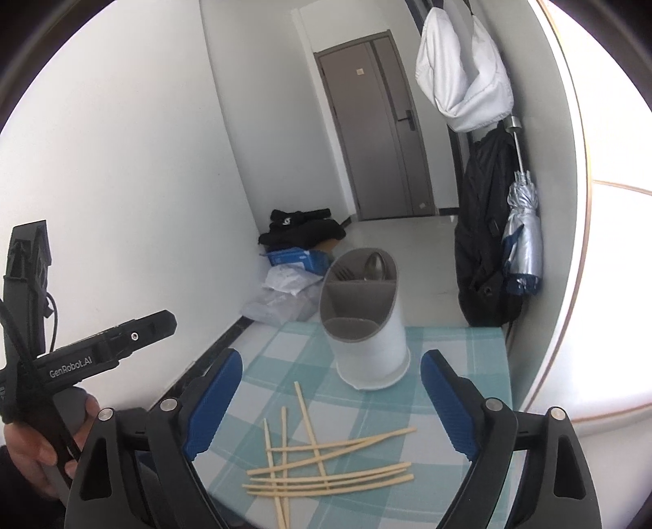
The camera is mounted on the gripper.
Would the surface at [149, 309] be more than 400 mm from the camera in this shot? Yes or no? yes
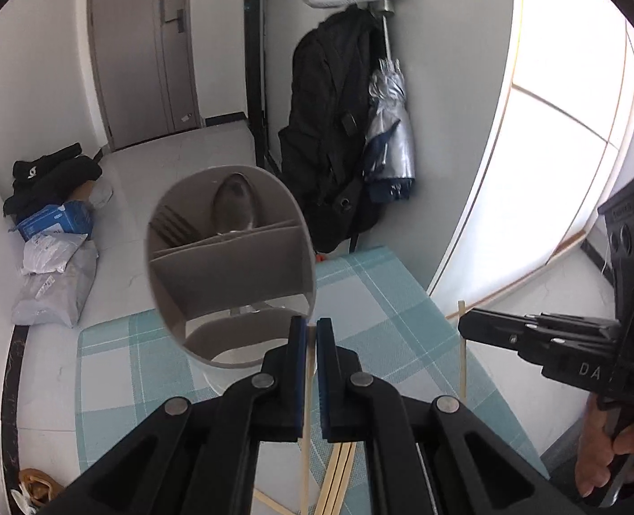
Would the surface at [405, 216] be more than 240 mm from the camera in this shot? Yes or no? yes
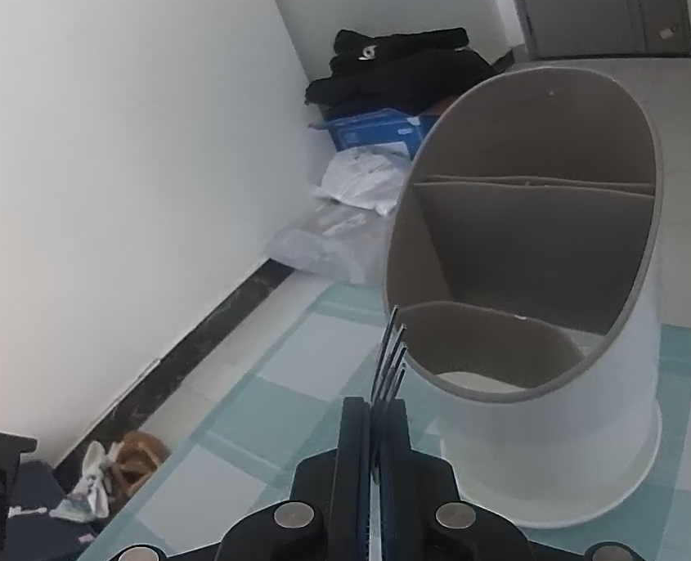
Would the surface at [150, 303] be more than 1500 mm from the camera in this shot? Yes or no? no
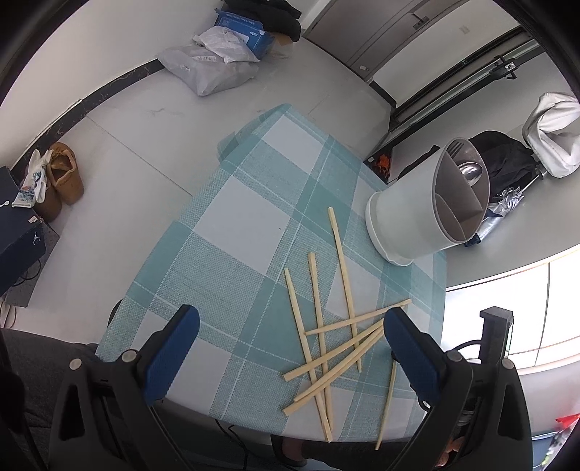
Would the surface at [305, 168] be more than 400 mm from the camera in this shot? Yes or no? no
